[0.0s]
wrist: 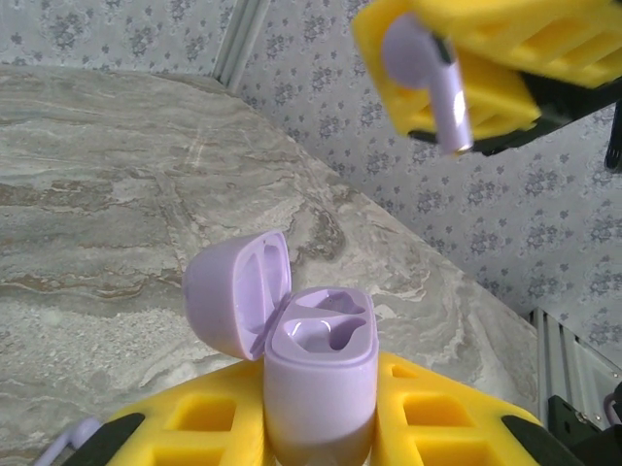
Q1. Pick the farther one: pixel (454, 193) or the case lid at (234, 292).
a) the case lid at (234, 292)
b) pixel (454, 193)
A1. b

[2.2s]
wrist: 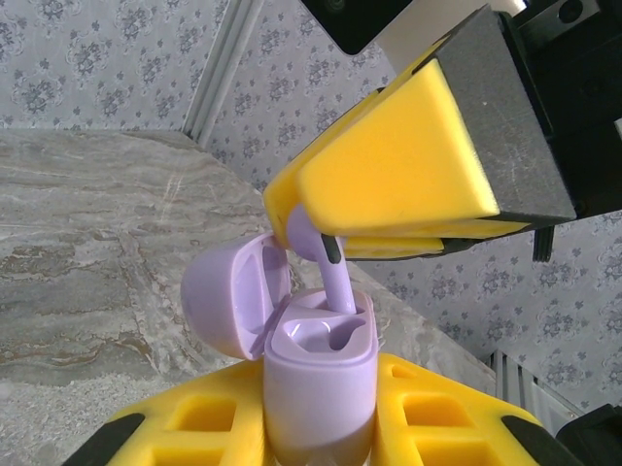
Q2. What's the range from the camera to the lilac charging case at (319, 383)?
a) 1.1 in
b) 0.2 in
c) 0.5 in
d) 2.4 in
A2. d

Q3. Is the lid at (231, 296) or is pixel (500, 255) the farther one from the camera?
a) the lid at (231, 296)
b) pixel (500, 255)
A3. b

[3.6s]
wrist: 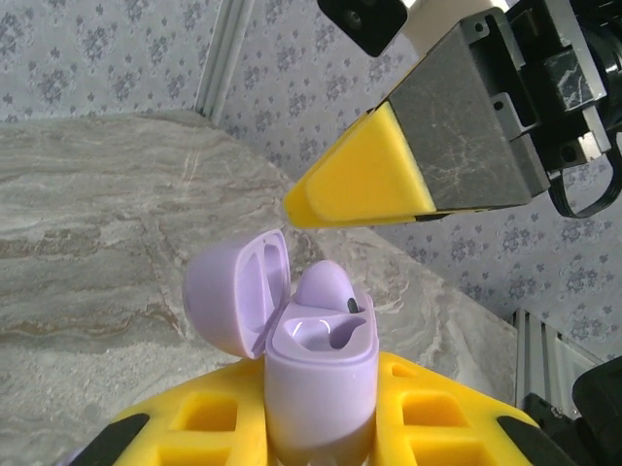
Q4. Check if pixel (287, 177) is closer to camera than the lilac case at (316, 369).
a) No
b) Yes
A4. a

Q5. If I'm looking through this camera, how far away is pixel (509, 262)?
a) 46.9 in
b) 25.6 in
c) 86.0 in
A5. b

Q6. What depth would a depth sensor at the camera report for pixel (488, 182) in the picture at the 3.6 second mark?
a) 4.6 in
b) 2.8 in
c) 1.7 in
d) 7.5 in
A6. a

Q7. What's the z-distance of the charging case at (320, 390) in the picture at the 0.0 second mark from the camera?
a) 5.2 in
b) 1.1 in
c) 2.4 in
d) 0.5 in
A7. c

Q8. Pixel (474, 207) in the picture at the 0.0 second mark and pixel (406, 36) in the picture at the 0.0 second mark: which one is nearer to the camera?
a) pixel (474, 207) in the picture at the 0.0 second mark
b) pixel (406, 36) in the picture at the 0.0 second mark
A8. b

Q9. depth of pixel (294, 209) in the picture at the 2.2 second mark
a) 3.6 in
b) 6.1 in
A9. a

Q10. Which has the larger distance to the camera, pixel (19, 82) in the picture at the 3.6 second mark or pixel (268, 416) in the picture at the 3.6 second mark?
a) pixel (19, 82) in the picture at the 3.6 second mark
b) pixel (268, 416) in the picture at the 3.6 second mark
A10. a

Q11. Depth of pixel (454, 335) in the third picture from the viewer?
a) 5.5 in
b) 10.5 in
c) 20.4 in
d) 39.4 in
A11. c

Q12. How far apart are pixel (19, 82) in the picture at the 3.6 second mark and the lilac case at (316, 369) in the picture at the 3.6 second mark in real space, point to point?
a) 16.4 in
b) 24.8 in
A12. b

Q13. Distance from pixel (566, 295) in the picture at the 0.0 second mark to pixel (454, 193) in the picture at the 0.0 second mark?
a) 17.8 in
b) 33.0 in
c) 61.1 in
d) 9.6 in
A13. d

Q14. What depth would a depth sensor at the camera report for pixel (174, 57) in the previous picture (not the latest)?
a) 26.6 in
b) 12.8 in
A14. a

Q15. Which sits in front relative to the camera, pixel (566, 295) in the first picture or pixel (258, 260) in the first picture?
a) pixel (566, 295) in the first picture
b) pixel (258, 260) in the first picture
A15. b

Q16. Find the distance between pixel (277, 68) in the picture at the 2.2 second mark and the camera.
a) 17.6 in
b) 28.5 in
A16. b

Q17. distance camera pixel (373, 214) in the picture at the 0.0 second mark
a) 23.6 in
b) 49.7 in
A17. a

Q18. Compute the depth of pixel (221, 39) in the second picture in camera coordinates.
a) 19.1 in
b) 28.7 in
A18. b

